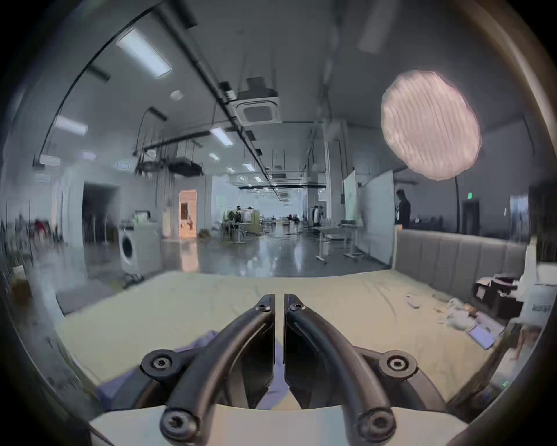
Query: What's the length of the vector from pixel [360, 299] to pixel [401, 312]? In cm, please. Return JSON.
Result: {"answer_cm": 27}
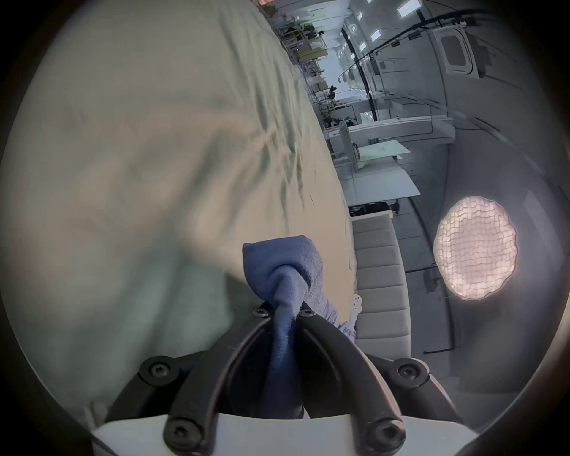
Query: What's the length of the vector from pixel [241, 93] to pixel [394, 107]? In cm, please. Return JSON.
Result: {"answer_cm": 811}
